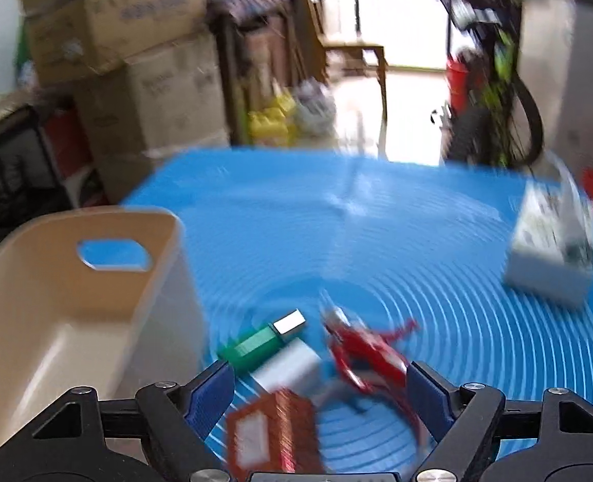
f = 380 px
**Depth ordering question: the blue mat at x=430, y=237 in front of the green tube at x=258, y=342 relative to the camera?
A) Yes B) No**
B)

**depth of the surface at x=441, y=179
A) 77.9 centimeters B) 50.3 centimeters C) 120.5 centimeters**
B)

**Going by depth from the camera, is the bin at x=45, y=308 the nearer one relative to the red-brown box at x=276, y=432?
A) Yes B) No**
B)

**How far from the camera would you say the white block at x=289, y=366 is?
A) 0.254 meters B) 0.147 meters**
A)

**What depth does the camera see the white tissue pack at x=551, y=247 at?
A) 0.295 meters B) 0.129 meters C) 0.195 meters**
A)

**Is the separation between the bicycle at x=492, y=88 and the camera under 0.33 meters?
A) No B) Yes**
A)

